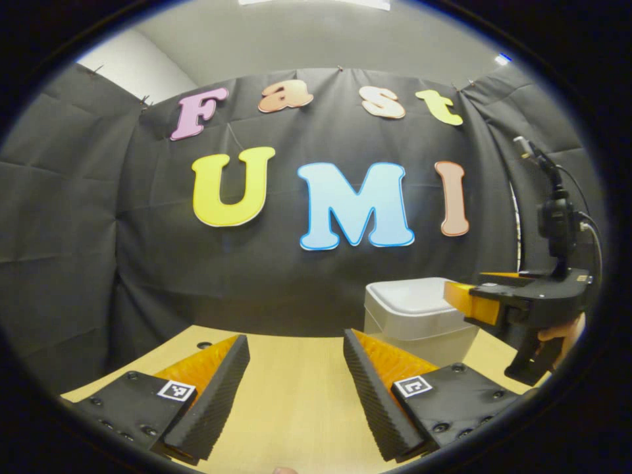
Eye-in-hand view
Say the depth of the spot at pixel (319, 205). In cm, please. 72.7 cm
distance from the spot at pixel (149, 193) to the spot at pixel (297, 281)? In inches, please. 31.6 in
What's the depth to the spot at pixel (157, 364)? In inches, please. 15.9 in
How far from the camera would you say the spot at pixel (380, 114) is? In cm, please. 77.2 cm
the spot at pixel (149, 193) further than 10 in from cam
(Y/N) Y
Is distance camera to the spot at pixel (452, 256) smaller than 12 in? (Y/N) N
